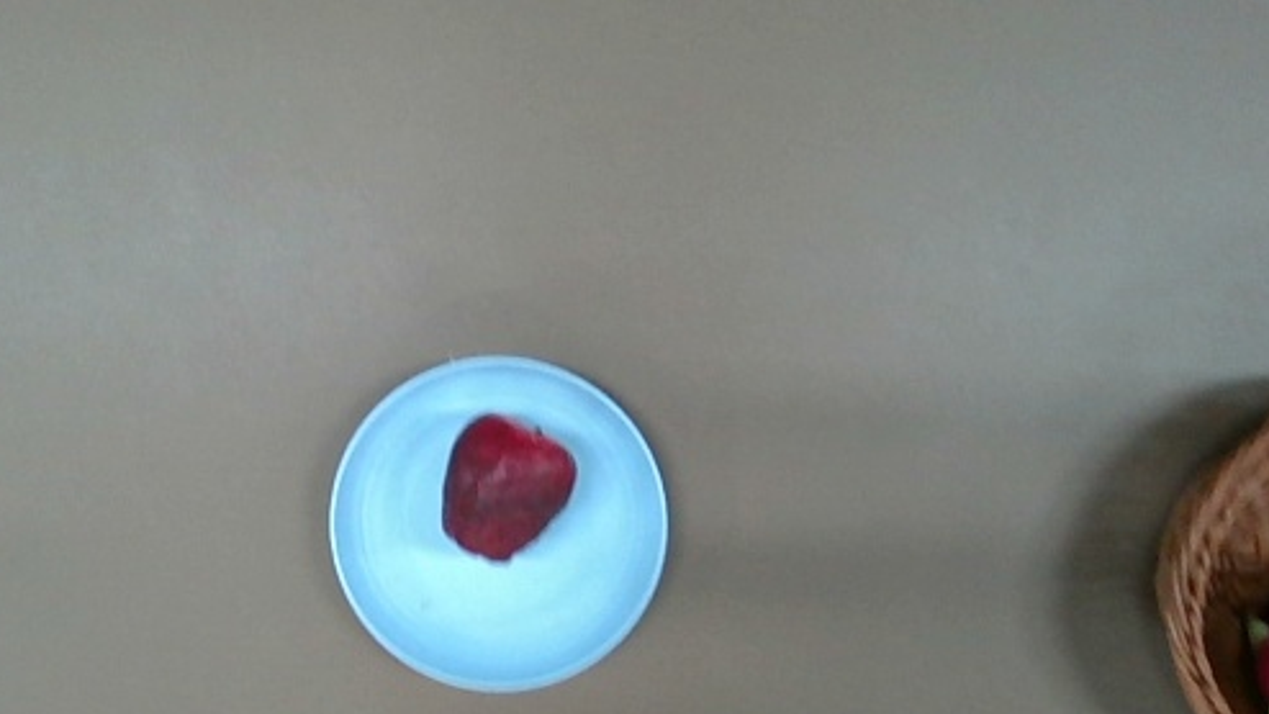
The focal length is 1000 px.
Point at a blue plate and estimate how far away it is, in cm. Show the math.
Location: (473, 622)
Opposite edges: (332, 523), (666, 523)
Size in pixels = 666 - 332 = 334 px
Real size: about 19.9 cm
Depth = focal length * real size / size in pixels = 1000 * 19.9 / 334 = 59.6 cm
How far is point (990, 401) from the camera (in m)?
0.602
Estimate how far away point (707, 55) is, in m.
0.576
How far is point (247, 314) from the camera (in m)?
0.598
